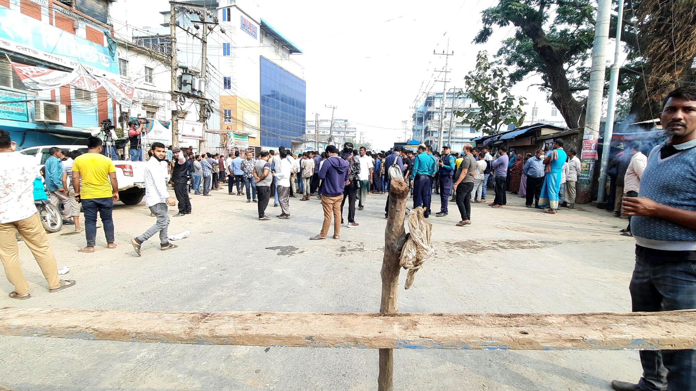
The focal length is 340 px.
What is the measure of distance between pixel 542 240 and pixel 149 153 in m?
8.91

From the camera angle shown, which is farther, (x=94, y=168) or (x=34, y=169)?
(x=94, y=168)

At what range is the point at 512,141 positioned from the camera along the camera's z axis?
53.0ft

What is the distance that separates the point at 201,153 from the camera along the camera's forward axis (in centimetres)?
1587

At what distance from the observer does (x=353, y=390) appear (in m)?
2.24

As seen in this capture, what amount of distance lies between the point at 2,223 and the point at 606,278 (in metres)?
6.81

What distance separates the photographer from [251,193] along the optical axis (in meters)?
14.0

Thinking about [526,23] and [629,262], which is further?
[526,23]

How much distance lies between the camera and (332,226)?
24.3ft

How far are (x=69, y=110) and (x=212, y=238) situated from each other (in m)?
16.7

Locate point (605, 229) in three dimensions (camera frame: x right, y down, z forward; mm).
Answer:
(5368, 719, 6988)

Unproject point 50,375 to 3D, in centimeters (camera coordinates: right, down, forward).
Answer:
(-207, 125, 233)

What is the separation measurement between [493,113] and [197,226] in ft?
50.9

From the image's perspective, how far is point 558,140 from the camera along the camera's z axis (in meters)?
8.47

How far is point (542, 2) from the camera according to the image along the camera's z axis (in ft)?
52.4

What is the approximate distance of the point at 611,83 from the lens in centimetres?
963

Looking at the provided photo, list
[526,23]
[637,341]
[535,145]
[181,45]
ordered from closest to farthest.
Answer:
[637,341], [535,145], [526,23], [181,45]

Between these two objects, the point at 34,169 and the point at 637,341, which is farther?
the point at 34,169

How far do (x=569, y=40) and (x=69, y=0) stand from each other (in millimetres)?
24865

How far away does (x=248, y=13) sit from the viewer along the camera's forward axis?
42000 millimetres

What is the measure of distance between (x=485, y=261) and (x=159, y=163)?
5.18 metres

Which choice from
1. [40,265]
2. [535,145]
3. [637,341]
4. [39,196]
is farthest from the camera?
[535,145]

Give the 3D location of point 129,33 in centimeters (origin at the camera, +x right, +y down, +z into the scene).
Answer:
(-1415, -1049, 2167)
